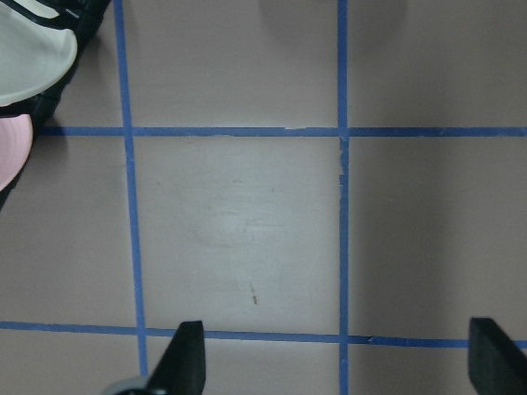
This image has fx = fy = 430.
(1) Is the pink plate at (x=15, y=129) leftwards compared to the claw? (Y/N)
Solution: Y.
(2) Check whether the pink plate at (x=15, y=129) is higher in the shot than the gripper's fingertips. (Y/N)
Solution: Y.
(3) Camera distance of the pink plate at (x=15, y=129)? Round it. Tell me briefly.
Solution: 18 inches, roughly.
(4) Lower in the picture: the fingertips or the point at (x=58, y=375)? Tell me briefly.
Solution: In the picture, the point at (x=58, y=375) appears lower than the fingertips.
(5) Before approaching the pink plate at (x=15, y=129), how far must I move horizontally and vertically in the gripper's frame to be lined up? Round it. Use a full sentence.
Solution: It's 12 inches to the left and 3 inches up in the gripper's frame.
